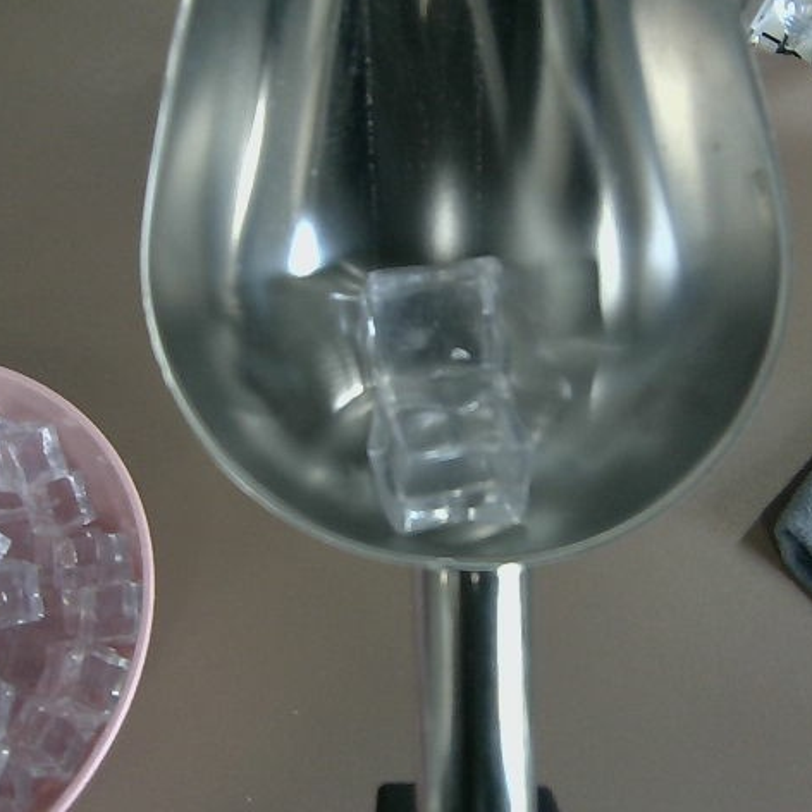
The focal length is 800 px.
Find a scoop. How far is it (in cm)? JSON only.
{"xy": [572, 136], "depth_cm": 17.3}
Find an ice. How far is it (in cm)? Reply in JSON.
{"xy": [449, 442], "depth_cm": 15.2}
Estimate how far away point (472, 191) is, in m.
0.173
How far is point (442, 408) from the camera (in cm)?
15.6
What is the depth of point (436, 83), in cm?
17.0
